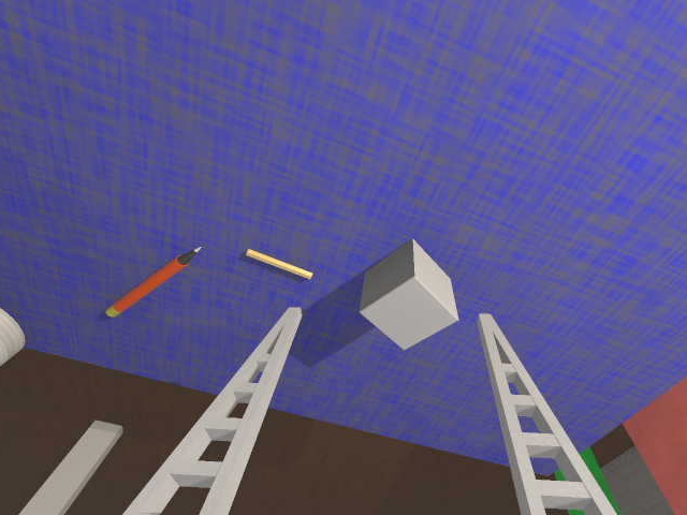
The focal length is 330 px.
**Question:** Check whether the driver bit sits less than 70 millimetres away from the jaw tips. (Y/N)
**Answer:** N.

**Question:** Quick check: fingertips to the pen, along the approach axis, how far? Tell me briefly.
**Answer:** Roughly 101 millimetres ahead of the tips.

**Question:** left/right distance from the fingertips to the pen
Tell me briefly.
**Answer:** Probably 195 millimetres to the left.

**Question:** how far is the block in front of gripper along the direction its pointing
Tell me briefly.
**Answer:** That'd be 66 millimetres.

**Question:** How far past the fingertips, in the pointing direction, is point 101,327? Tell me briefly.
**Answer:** Roughly 108 millimetres ahead of the tips.

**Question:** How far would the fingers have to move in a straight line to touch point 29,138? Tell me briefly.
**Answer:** Point 29,138 is 266 millimetres away.

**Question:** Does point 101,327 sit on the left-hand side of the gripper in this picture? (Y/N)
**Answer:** Y.

